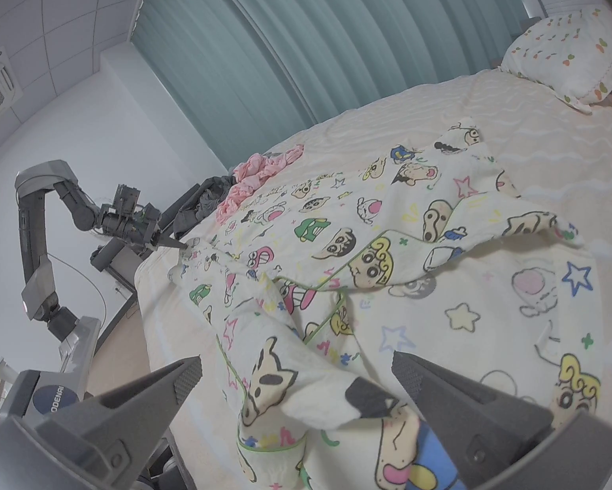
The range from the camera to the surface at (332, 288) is 17.4 cm.
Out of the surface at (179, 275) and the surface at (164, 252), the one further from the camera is the surface at (164, 252).
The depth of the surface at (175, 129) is 215.1 cm.
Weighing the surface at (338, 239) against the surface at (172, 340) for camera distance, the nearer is the surface at (338, 239).
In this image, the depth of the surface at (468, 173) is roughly 16.3 cm.
